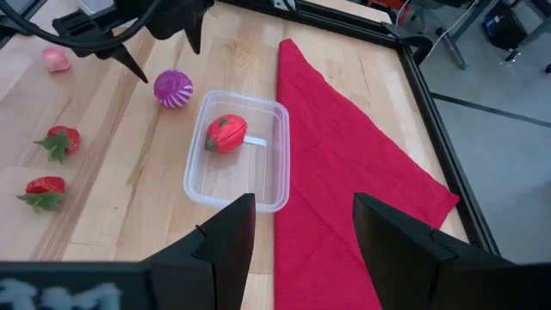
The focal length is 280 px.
How wide does the red fruit at 225,133 measure? Use centimeters.

In reality, the red fruit at 225,133 is 5.2 cm wide.

How far into the scene is the red fruit at 225,133, counting from the camera? Use centimeters.

The red fruit at 225,133 has a depth from the camera of 36.0 cm.

